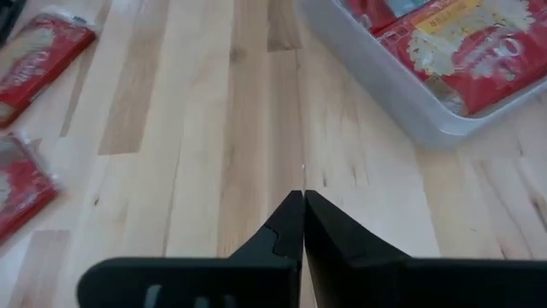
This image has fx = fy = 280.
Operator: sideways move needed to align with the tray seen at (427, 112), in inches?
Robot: Estimate: 4.1 inches right.
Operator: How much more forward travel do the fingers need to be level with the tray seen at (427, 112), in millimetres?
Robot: Around 107 millimetres to go.
